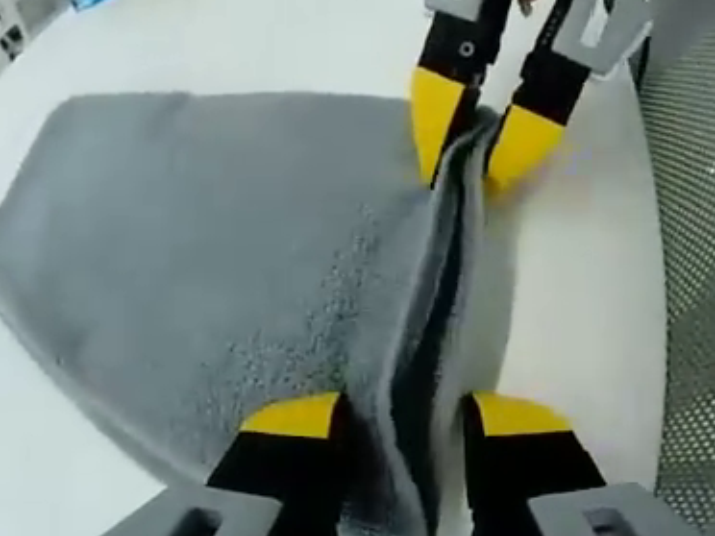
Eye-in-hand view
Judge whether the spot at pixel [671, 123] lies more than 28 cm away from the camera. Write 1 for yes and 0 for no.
0
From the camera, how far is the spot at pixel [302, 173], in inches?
The camera is 6.9 in from the spot at pixel [302, 173].
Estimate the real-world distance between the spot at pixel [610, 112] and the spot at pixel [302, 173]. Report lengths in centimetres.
The distance is about 15.6 cm.
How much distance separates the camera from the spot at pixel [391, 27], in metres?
Looks like 0.242 m.
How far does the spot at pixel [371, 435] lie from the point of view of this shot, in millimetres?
The camera is 115 mm from the spot at pixel [371, 435].
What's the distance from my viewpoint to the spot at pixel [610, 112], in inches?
Maybe 6.5 in.
